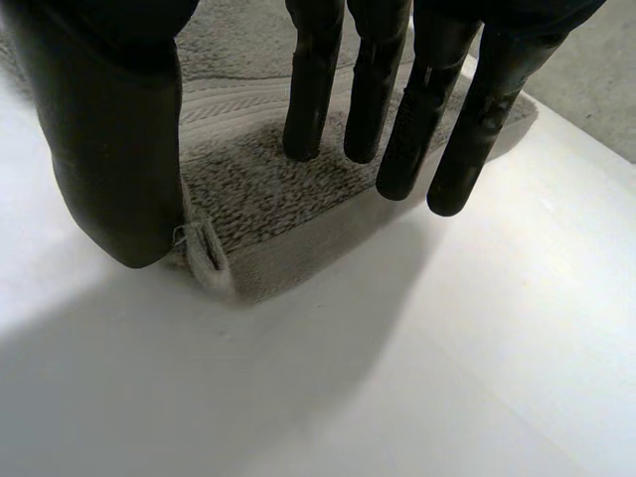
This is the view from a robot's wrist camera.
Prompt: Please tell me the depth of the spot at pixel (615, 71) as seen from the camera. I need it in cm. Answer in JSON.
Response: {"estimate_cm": 49.5}

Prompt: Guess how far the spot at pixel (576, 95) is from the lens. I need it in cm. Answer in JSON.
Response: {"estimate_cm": 52.6}

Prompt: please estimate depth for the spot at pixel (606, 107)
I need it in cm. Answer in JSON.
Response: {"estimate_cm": 51.5}

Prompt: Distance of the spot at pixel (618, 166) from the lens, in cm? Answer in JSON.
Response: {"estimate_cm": 47.0}

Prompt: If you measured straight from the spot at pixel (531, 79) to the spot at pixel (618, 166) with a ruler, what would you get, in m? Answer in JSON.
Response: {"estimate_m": 0.168}

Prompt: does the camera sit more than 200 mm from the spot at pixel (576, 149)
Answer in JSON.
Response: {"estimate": true}

